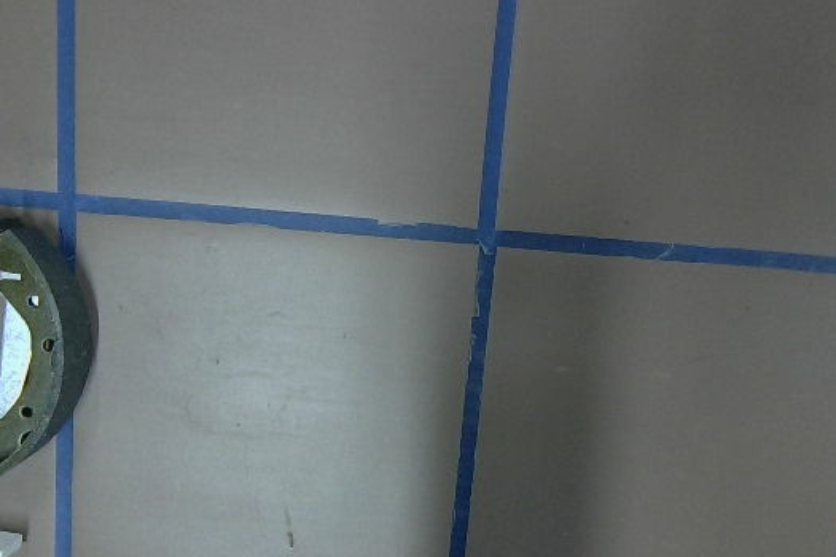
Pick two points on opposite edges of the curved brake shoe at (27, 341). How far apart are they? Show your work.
Physical span ≈ 13.3 cm
Endpoints: (14, 466), (39, 233)
Span in pixels = √((39 - 14)² + (466 - 233)²) = 234 px
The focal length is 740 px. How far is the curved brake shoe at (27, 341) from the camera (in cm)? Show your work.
Distance = focal length × physical span / span in pixels = 740 × 13.3 / 234 = 42.1 cm
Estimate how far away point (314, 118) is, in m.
0.411
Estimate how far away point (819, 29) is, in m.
0.405
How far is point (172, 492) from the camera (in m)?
0.447
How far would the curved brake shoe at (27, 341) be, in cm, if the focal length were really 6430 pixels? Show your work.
Distance = focal length × physical span / span in pixels = 6430 × 13.3 / 234 = 365.5 cm
